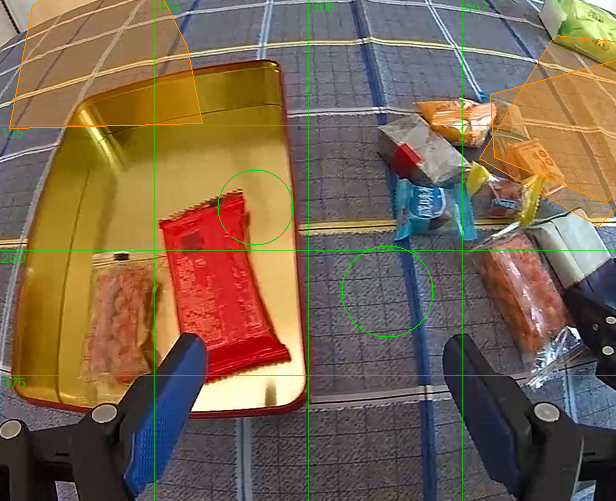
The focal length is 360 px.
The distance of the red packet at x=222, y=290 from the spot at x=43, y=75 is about 43.5 centimeters.
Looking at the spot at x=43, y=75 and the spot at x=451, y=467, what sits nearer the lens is the spot at x=451, y=467.
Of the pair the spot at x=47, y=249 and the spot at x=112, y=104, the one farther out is the spot at x=112, y=104.
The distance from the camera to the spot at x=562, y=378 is 18.2 centimeters.
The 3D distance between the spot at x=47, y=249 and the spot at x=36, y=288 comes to 3.0 centimeters.
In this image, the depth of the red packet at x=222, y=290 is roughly 20.4 centimeters.
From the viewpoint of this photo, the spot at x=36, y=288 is 18.6 centimeters away.
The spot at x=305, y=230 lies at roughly 23.6 centimeters from the camera.
